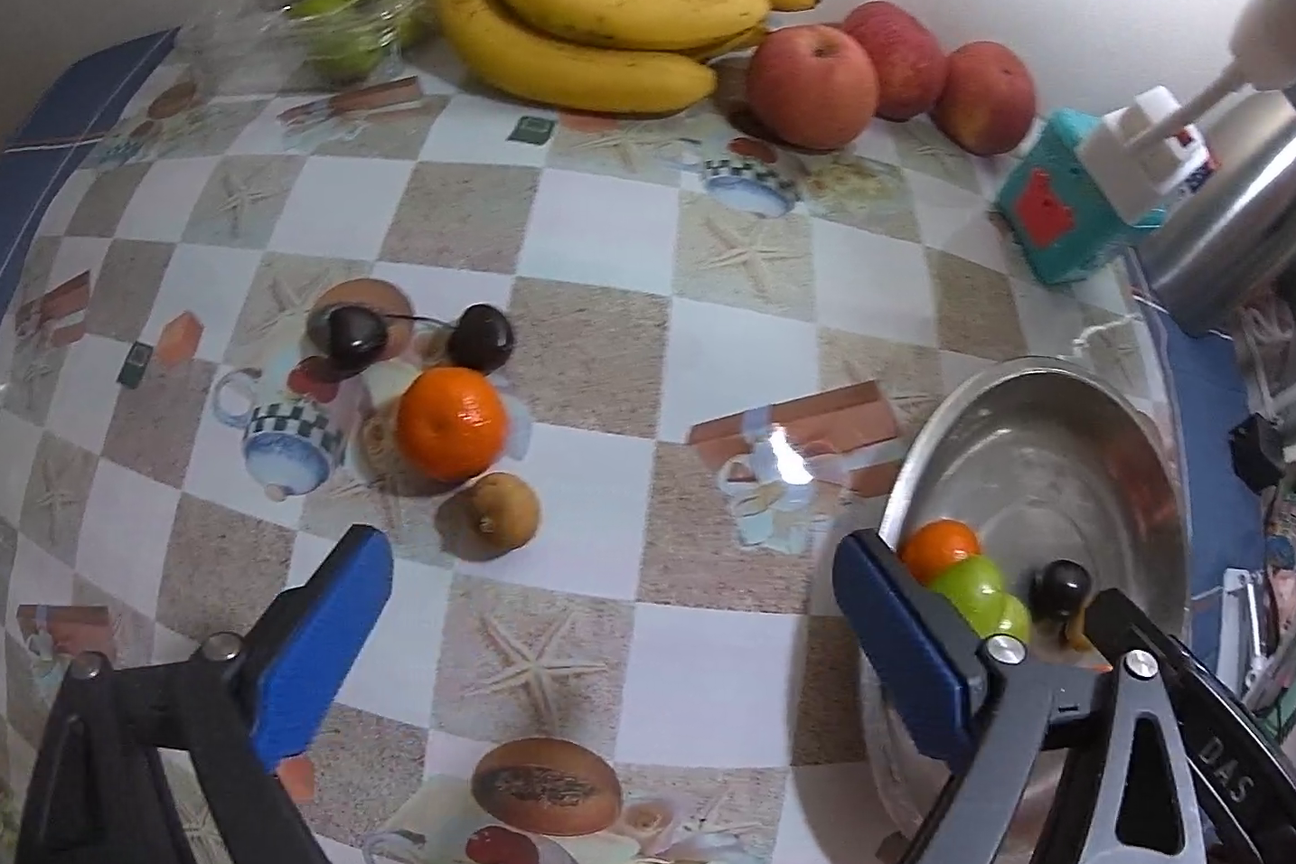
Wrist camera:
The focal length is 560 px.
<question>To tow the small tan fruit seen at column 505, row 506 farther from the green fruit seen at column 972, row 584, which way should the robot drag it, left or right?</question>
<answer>Left.</answer>
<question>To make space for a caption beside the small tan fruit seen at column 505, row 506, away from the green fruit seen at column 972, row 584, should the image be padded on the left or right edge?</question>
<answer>Left.</answer>
